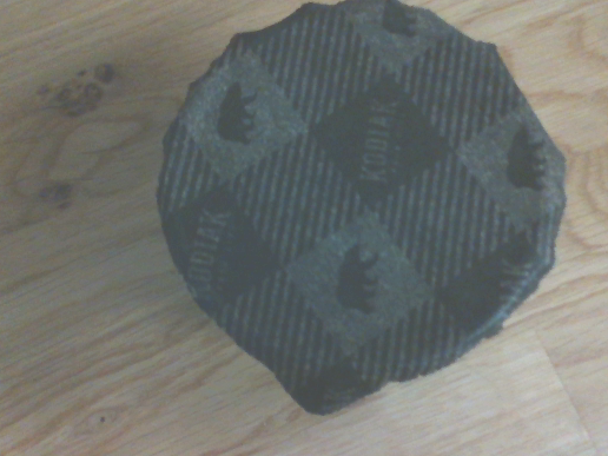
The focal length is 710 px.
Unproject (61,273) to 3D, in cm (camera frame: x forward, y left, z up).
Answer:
(24.3, 8.2, -1.6)

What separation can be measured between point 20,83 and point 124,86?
0.037 meters

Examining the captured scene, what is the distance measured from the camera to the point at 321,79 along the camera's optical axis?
188 millimetres

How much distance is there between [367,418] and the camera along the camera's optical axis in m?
0.232

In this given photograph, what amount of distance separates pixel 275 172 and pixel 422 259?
4.3 cm

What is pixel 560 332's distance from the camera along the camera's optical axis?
9.48 inches

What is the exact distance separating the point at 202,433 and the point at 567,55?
18.8 cm

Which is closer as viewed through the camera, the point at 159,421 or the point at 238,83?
the point at 238,83

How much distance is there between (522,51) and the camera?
268 millimetres

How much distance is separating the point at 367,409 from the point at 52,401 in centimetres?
10.2

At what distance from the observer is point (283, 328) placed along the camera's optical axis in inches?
6.71

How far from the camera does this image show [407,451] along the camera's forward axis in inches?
9.04

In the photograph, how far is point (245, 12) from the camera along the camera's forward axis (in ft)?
0.888

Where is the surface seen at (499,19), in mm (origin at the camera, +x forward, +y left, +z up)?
(272, -73, 79)

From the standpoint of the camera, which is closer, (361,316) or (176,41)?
(361,316)

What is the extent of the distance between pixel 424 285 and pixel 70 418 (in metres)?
0.129

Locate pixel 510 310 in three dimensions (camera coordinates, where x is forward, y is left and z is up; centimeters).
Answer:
(16.9, -4.9, -1.9)

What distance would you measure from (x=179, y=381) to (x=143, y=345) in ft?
0.056

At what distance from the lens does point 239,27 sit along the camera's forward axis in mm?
269

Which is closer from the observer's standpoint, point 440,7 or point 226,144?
point 226,144

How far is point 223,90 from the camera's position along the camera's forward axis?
0.187m
